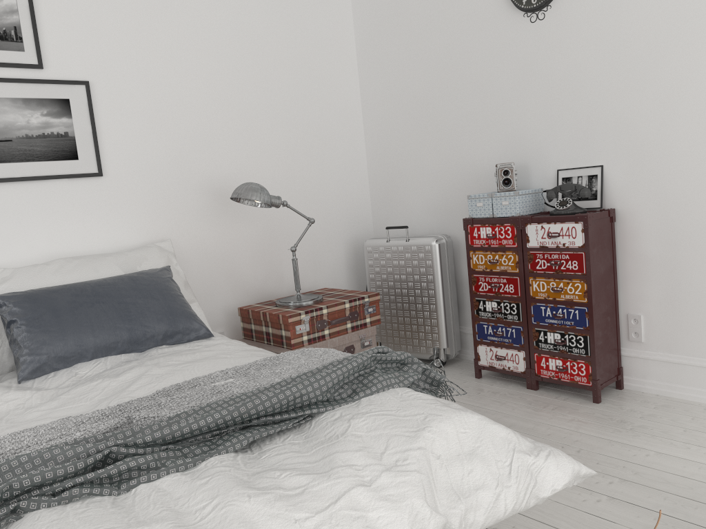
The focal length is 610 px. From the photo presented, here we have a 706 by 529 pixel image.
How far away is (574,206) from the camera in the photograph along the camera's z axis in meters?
3.03

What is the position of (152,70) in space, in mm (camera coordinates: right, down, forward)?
(-1105, -1067, 3363)

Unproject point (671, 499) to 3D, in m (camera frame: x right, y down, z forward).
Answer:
(1.09, 0.80, 2.09)

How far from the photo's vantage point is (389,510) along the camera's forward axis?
136cm

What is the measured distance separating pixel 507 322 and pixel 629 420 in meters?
0.80

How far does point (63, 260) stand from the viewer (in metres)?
2.87

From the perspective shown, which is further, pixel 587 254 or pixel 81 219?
pixel 81 219

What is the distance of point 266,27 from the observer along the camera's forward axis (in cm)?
383

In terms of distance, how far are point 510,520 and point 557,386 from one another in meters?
1.37

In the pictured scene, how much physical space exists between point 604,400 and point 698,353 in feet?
1.57

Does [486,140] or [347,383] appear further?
[486,140]

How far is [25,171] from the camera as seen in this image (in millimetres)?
2964

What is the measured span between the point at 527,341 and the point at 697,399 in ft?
2.69

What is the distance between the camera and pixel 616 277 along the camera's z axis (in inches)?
121

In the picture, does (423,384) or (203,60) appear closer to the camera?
(423,384)

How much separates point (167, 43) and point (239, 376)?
2.18 meters

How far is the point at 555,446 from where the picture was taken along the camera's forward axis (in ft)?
8.46

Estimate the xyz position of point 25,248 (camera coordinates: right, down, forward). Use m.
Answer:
(-1.59, -0.08, 2.98)

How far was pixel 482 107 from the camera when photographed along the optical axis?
3580mm

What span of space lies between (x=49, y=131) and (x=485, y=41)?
239 centimetres

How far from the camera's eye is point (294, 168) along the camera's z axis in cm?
399

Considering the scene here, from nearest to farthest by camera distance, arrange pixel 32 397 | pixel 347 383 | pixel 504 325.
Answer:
pixel 347 383 → pixel 32 397 → pixel 504 325

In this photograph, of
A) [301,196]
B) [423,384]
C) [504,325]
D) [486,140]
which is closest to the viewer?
[423,384]
